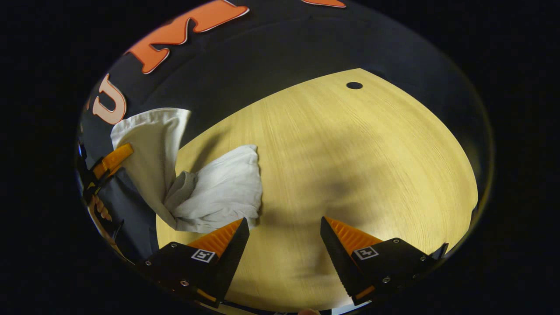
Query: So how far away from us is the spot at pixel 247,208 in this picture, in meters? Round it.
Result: 0.24 meters
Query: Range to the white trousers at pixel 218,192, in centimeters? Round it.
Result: 27 centimeters
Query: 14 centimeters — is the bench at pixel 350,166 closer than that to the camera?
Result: no
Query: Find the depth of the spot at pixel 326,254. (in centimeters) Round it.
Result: 17 centimeters
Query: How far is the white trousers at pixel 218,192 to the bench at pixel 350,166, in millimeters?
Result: 272 millimeters
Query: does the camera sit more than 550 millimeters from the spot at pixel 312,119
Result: no
